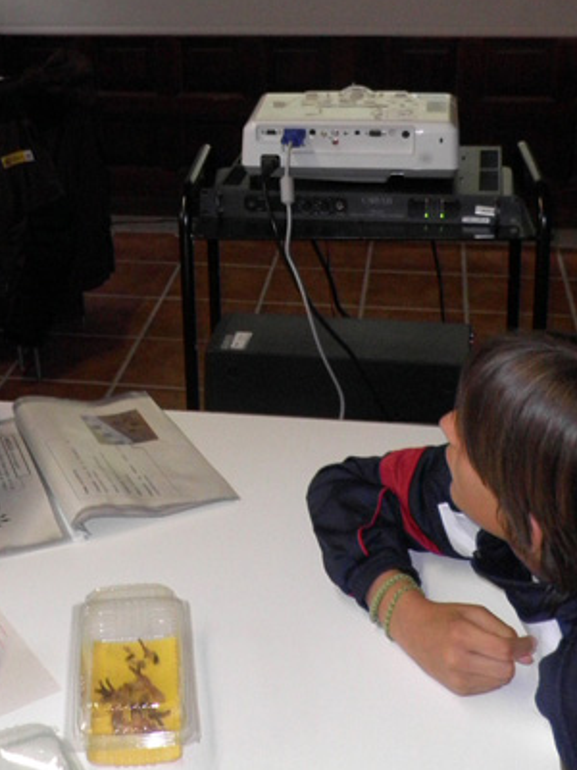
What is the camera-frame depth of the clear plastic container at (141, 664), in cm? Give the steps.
Edge pixels: (130, 586), (130, 767)
Actual size parallel to the image plane ~ 15.2 cm
Size in pixels = 767 - 586 = 181 px
Focal length ~ 1230 px
Distance from the camera = focal length * actual size / size in pixels = 1230 * 15.2 / 181 = 103.3 cm
